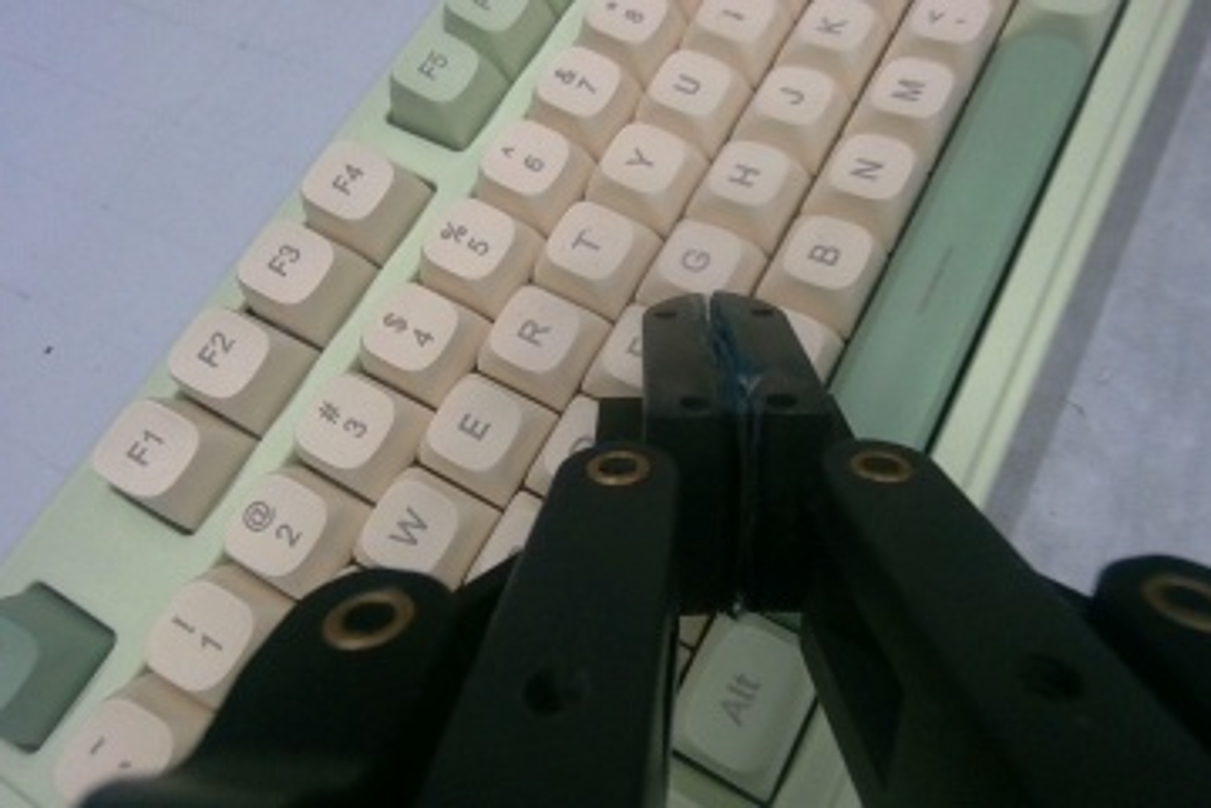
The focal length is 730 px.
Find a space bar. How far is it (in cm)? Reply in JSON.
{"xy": [899, 368], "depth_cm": 11.4}
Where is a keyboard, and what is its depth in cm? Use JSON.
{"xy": [846, 159], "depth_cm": 12.8}
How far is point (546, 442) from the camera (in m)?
0.120
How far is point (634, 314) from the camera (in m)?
0.123
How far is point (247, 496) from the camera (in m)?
0.115
